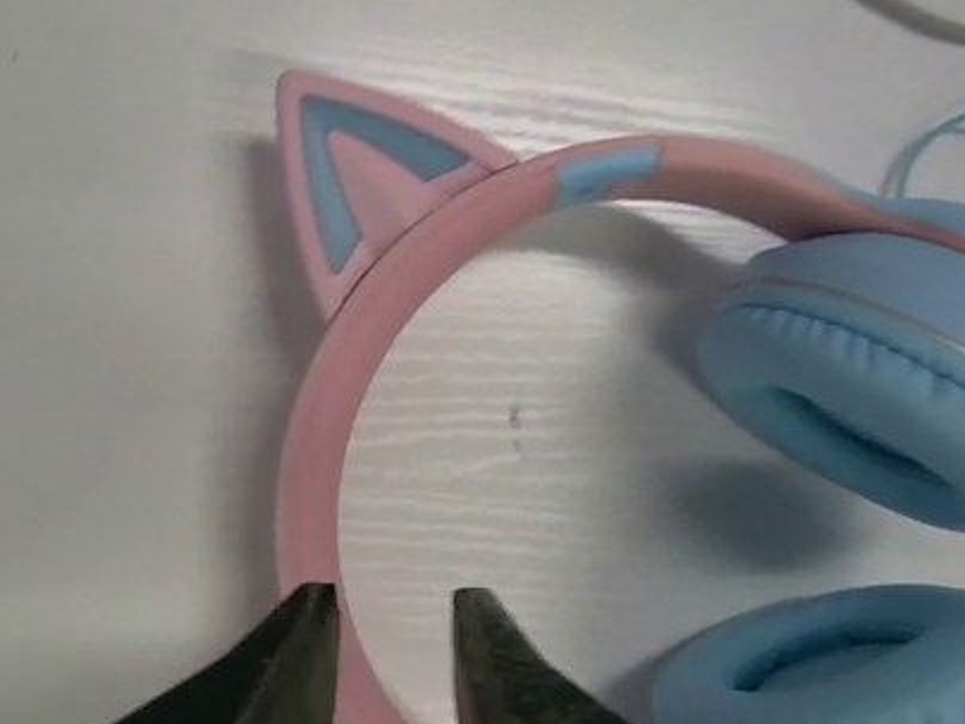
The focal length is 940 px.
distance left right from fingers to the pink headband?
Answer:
Right: 0.1 centimetres
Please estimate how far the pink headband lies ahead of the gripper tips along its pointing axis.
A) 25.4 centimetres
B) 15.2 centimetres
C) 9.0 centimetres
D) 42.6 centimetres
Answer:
C)
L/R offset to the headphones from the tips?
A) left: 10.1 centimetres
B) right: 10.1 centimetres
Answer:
B)
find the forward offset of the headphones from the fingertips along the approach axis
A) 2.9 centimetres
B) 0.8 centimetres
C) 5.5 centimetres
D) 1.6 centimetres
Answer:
C)
